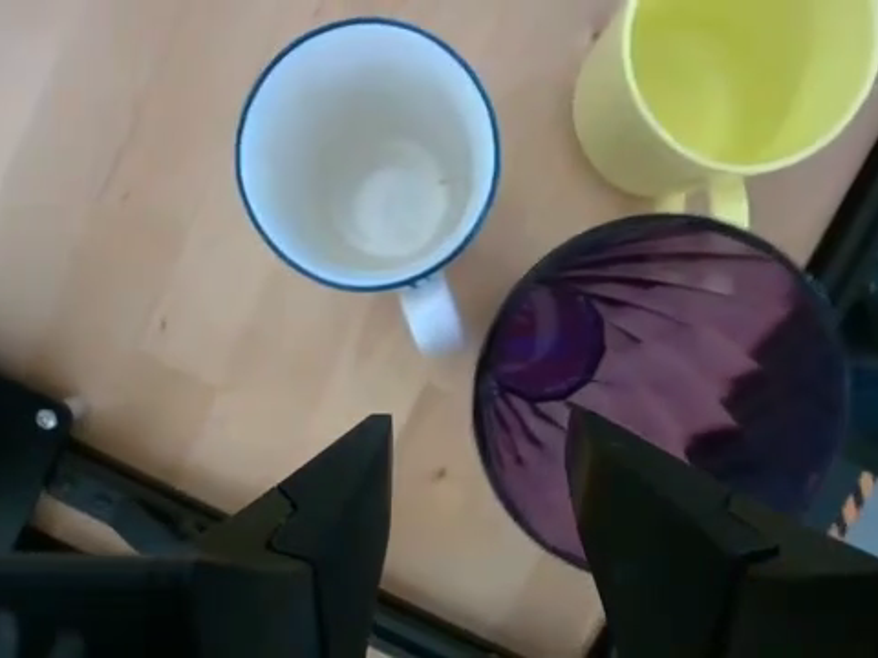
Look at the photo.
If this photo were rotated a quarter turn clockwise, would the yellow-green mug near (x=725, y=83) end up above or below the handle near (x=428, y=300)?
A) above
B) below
B)

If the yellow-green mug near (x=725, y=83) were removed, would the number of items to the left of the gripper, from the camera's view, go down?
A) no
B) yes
A)

